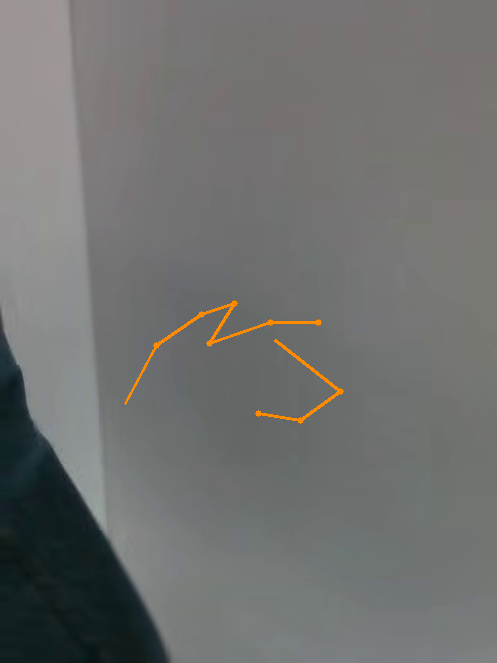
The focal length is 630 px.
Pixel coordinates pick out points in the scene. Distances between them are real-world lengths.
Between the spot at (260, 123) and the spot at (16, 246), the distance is 0.138 m.
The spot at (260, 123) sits 0.280 m from the camera.
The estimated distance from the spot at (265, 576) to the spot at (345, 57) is 0.353 m.
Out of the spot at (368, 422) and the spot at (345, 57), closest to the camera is the spot at (345, 57).
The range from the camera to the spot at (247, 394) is 0.370 m.
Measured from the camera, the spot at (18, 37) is 0.277 m away.
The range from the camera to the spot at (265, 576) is 0.456 m.
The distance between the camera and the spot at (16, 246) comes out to 0.319 m.
